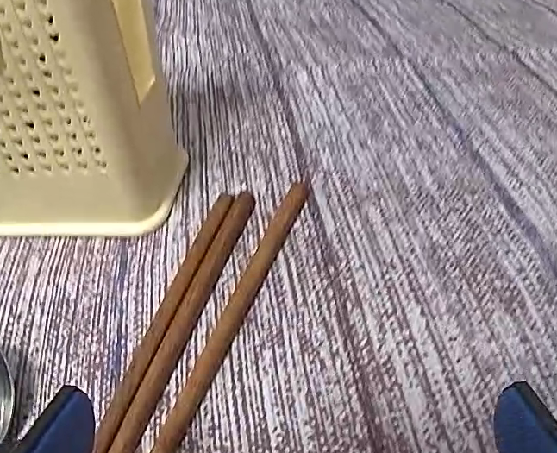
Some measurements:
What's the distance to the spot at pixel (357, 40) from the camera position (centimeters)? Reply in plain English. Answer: Measured from the camera, the spot at pixel (357, 40) is 34.7 centimeters away.
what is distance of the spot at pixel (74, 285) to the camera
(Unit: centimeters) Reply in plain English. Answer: The spot at pixel (74, 285) has a depth from the camera of 20.7 centimeters.
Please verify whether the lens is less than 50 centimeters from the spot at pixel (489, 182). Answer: yes
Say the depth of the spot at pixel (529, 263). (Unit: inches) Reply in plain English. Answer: In camera coordinates, the spot at pixel (529, 263) has a depth of 7.4 inches.
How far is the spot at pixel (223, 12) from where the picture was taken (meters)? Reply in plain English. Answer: The depth of the spot at pixel (223, 12) is 0.409 meters.
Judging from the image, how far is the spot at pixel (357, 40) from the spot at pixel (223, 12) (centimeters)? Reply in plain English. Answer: The distance separating the spot at pixel (357, 40) and the spot at pixel (223, 12) is roughly 12.6 centimeters.
